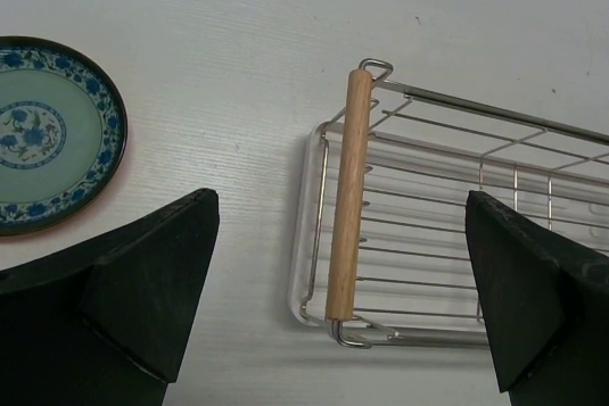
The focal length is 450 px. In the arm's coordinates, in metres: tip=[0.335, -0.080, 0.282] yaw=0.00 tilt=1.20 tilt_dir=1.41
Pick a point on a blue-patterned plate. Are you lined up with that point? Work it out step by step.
Blue-patterned plate: pixel (62, 106)
Going straight down, the gripper lands at: (230, 249)
Offset right in the image ~ -0.143 m
Offset up in the image ~ 0.106 m
Image right, in the arm's axes = (cos(yaw), sin(yaw)) = (cos(0.00), sin(0.00)) = (1.000, 0.000)
Image up, in the arm's axes = (-sin(yaw), cos(yaw)) = (0.000, 1.000)
Move = offset right * image right + offset up * image up = -0.143 * (1.000, 0.000) + 0.106 * (0.000, 1.000) = (-0.143, 0.106) m
Target = tip + move = (0.335, -0.080) + (-0.143, 0.106) = (0.192, 0.026) m
Distance to move = sqrt((-0.143)**2 + 0.106**2) = 0.178 m
Lined up (within 0.02 m)? 0.178 >= 0.02, so no
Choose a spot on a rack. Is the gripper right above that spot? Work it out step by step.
Rack: pixel (393, 165)
Going straight down, the gripper lands at: (230, 249)
Offset right in the image ~ 0.154 m
Offset up in the image ~ 0.090 m
Image right, in the arm's axes = (cos(yaw), sin(yaw)) = (cos(0.00), sin(0.00)) = (1.000, 0.000)
Image up, in the arm's axes = (-sin(yaw), cos(yaw)) = (0.000, 1.000)
Move = offset right * image right + offset up * image up = 0.154 * (1.000, 0.000) + 0.090 * (0.000, 1.000) = (0.154, 0.090) m
Target = tip + move = (0.335, -0.080) + (0.154, 0.090) = (0.489, 0.010) m
Distance to move = sqrt(0.154**2 + 0.090**2) = 0.178 m
Lined up (within 0.02 m)? 0.178 >= 0.02, so no
